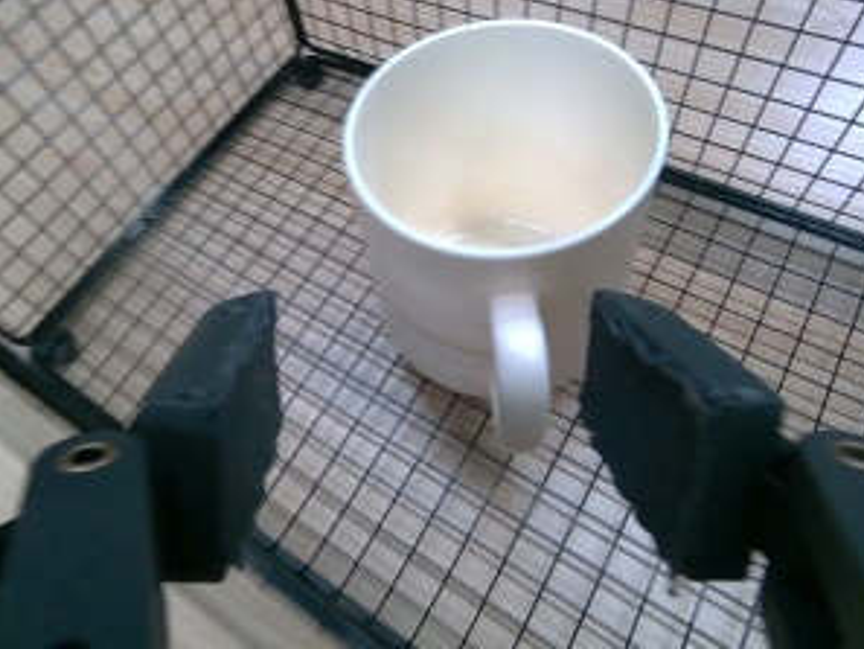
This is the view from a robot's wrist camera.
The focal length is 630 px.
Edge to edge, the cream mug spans 7 centimetres.
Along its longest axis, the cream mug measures 11 centimetres.
